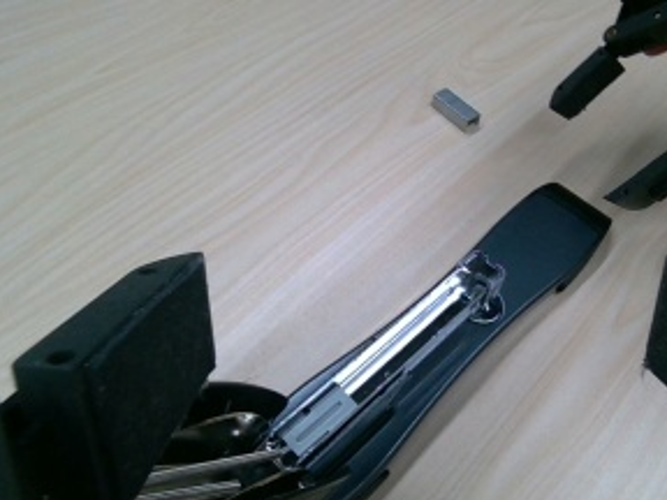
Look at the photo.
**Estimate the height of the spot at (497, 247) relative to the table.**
1.8 cm

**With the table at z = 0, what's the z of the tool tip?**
13.2 cm

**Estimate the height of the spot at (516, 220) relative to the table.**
1.9 cm

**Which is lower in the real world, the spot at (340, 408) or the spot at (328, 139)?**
The spot at (328, 139)

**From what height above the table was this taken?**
22.6 cm

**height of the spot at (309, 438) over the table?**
4.3 cm

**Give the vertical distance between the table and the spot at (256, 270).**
0.0 cm

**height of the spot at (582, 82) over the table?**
4.9 cm

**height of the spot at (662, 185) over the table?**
3.8 cm

